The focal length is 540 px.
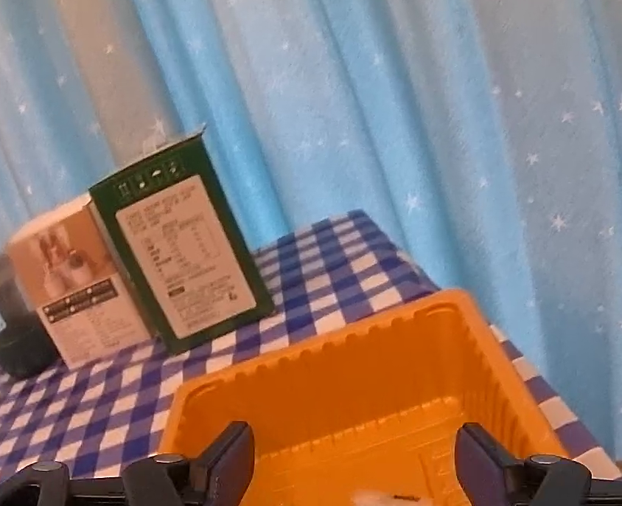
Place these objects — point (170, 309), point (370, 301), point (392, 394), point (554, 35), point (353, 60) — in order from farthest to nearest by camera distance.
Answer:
point (353, 60), point (554, 35), point (170, 309), point (370, 301), point (392, 394)

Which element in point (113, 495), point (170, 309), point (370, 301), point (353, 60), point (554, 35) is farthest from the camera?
point (353, 60)

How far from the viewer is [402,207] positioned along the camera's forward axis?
0.87 metres

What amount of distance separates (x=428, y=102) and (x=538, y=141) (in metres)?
0.17

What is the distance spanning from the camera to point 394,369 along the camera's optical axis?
0.36 m

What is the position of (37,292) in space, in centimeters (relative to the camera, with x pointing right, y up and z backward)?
(-34.1, -4.3, -63.0)

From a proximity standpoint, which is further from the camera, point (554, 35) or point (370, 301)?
point (554, 35)

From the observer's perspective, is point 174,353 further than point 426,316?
Yes

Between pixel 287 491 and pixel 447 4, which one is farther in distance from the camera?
pixel 447 4

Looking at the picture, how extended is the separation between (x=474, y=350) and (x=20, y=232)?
58.3 centimetres

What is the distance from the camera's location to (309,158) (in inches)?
31.77

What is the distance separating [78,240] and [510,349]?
19.10 inches

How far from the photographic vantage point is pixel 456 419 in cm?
33.7

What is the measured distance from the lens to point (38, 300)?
0.63 meters

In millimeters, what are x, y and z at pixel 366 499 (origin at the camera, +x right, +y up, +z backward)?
(27, -126, -263)

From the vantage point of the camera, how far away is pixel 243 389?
36.7cm

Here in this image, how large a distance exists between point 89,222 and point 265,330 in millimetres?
246

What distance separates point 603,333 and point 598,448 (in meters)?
0.68

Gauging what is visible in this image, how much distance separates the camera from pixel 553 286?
2.795 feet

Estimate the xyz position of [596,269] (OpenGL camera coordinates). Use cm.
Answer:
(46.1, -2.0, -81.2)

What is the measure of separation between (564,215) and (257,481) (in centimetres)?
65.3

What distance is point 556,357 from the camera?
90.8 cm

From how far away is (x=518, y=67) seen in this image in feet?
2.36
